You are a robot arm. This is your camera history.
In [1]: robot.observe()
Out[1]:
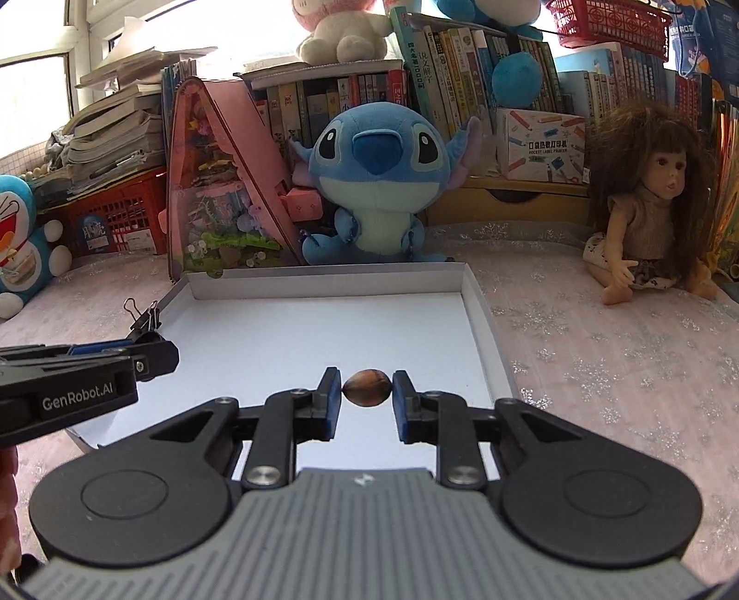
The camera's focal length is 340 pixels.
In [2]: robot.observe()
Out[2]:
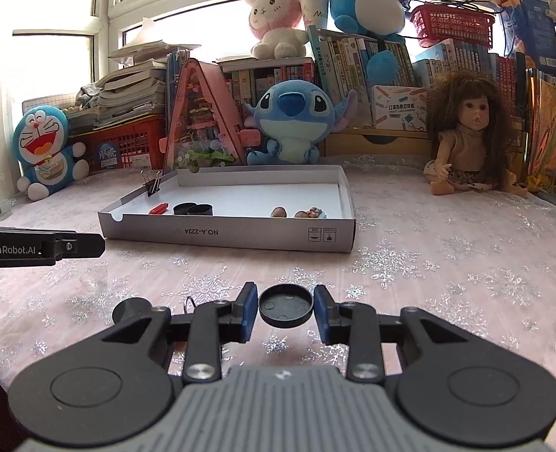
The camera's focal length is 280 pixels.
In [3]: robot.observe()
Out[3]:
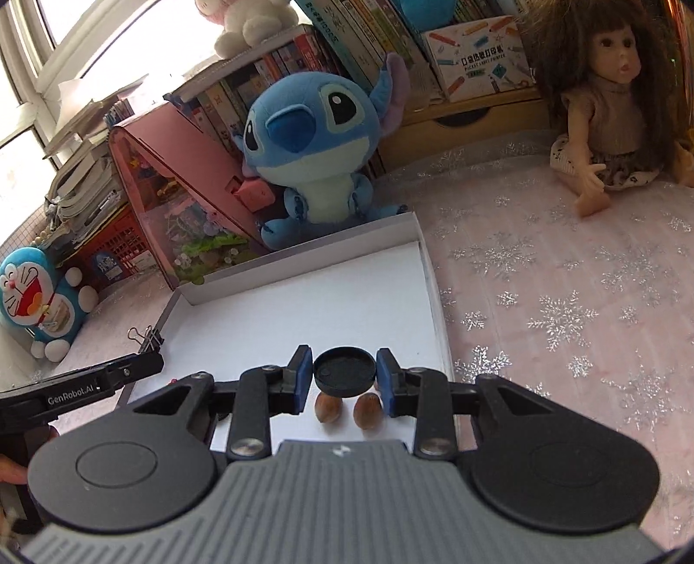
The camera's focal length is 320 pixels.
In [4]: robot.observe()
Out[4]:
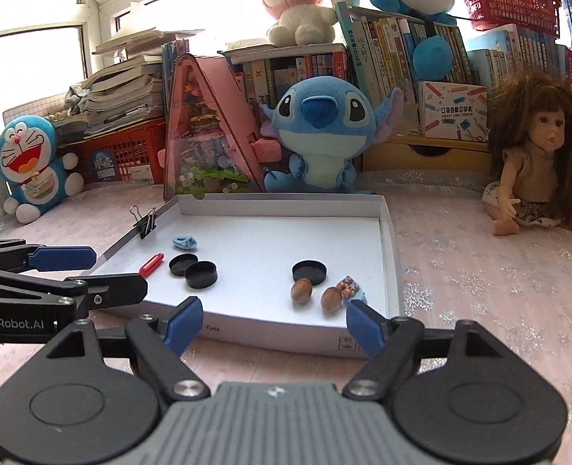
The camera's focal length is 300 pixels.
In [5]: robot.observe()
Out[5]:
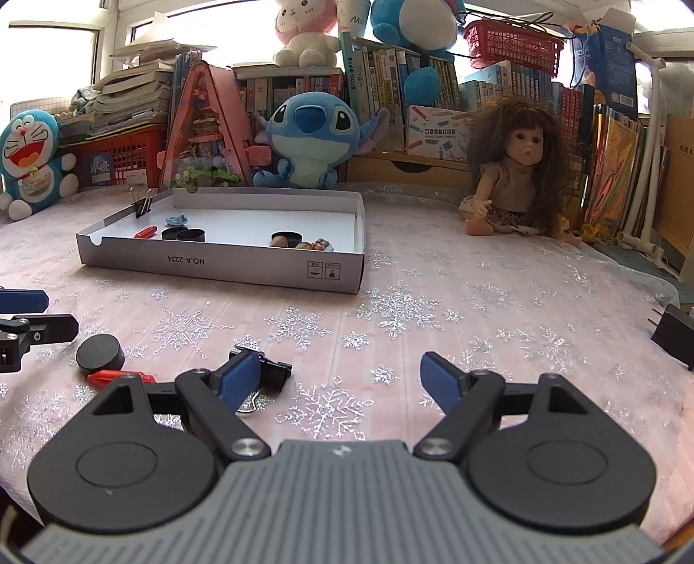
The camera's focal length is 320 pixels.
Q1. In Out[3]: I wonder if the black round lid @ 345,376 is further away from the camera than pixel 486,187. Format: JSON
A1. {"value": false}

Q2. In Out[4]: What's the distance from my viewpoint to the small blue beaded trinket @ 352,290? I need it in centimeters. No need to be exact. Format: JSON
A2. {"value_cm": 25}

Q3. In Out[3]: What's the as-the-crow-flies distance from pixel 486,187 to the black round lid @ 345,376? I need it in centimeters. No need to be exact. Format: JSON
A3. {"value_cm": 28}

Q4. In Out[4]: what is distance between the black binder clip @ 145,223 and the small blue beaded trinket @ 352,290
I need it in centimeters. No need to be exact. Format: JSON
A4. {"value_cm": 27}

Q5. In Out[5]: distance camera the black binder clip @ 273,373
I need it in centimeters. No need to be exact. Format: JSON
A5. {"value_cm": 17}

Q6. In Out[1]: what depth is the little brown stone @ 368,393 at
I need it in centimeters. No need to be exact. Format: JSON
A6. {"value_cm": 14}

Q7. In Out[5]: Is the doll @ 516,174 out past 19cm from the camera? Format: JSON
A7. {"value": true}

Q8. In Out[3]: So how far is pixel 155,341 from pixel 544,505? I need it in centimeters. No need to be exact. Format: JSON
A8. {"value_cm": 37}

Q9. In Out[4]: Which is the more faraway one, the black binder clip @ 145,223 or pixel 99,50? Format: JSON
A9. {"value": "pixel 99,50"}

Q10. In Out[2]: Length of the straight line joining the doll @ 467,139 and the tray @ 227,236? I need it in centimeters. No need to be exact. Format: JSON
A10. {"value_cm": 45}

